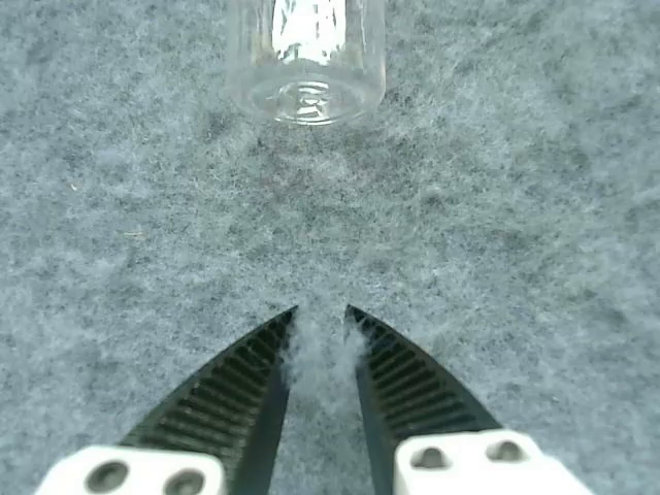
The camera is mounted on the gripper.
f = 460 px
What's the 3D distance the point at <531, 31> to the point at <246, 249>?
=> 105 millimeters
Can you tell how far the point at <353, 411> is from the camera?
=> 131 millimeters
Work out how far the point at <183, 199> is from the camera's viewpoint.
=> 144 millimeters
What's the z-distance of the point at <246, 249> from the camera?
=> 141 millimeters
How long would a straight line from the point at <112, 199> to the point at <183, 199> be?
=> 23 millimeters
What distance separates the point at <112, 199> from the camera?
=> 147 millimeters
